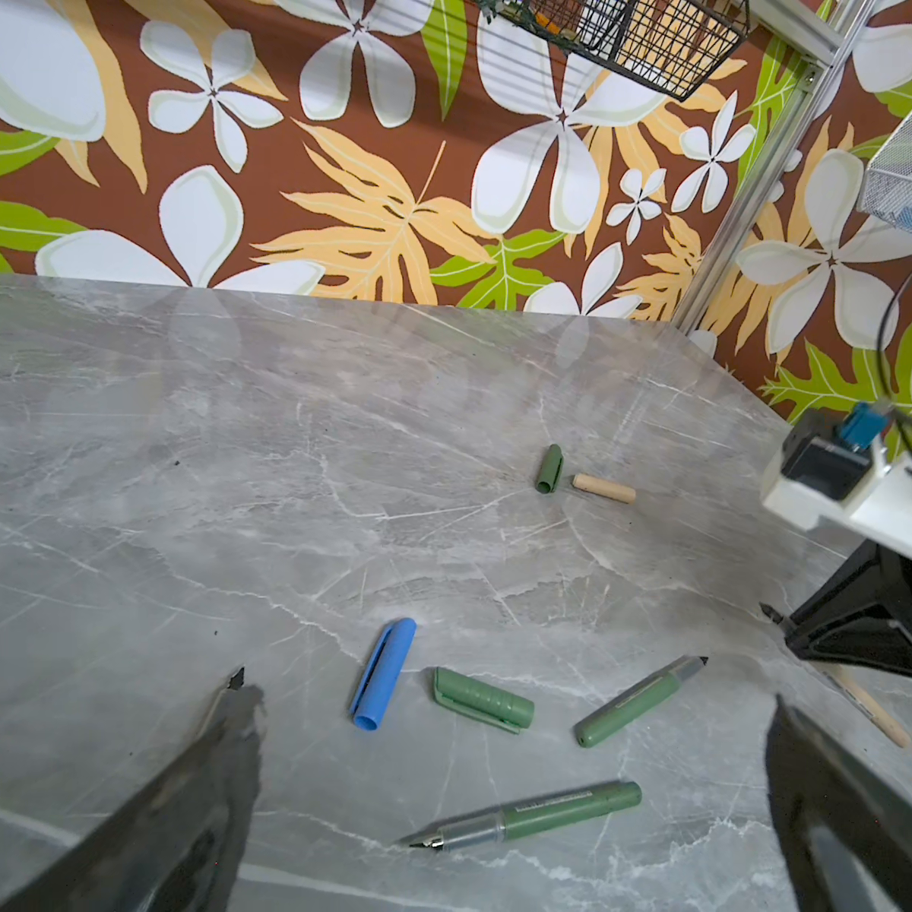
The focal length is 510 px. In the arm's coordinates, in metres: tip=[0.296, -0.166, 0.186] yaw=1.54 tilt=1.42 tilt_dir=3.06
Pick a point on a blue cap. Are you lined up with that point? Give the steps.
Blue cap: pixel (384, 671)
Going straight down, the gripper lands: below the image
Gap right in the image ≈ -0.013 m
Gap up in the image ≈ 0.110 m
Image right, in the arm's axes = (cos(yaw), sin(yaw)) = (cos(1.54), sin(1.54)) = (0.031, 1.000)
Image up, in the arm's axes = (-sin(yaw), cos(yaw)) = (-1.000, 0.031)
Move = gap right × image right + gap up × image up = -0.013 × (0.031, 1.000) + 0.110 × (-1.000, 0.031) = (-0.110, -0.010) m
Target = tip + move = (0.296, -0.166) + (-0.110, -0.010) = (0.186, -0.176) m
Distance to move = √((-0.110)² + (-0.010)²) = 0.110 m
Lined up (within 0.02 m)? 0.110 ≥ 0.02, so no
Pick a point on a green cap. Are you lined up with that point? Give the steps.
Green cap: pixel (549, 468)
Going straight down, the gripper lands: below the image
Gap right in the image ≈ 0.092 m
Gap up in the image ≈ 0.307 m
Image right, in the arm's axes = (cos(yaw), sin(yaw)) = (cos(1.54), sin(1.54)) = (0.031, 1.000)
Image up, in the arm's axes = (-sin(yaw), cos(yaw)) = (-1.000, 0.031)
Move = gap right × image right + gap up × image up = 0.092 × (0.031, 1.000) + 0.307 × (-1.000, 0.031) = (-0.304, 0.102) m
Target = tip + move = (0.296, -0.166) + (-0.304, 0.102) = (-0.008, -0.064) m
Distance to move = √((-0.304)² + 0.102²) = 0.321 m
Lined up (within 0.02 m)? 0.321 ≥ 0.02, so no
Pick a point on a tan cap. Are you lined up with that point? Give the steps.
Tan cap: pixel (604, 489)
Going straight down, the gripper lands: below the image
Gap right in the image ≈ 0.144 m
Gap up in the image ≈ 0.303 m
Image right, in the arm's axes = (cos(yaw), sin(yaw)) = (cos(1.54), sin(1.54)) = (0.031, 1.000)
Image up, in the arm's axes = (-sin(yaw), cos(yaw)) = (-1.000, 0.031)
Move = gap right × image right + gap up × image up = 0.144 × (0.031, 1.000) + 0.303 × (-1.000, 0.031) = (-0.299, 0.153) m
Target = tip + move = (0.296, -0.166) + (-0.299, 0.153) = (-0.003, -0.013) m
Distance to move = √((-0.299)² + 0.153²) = 0.336 m
Lined up (within 0.02 m)? 0.336 ≥ 0.02, so no
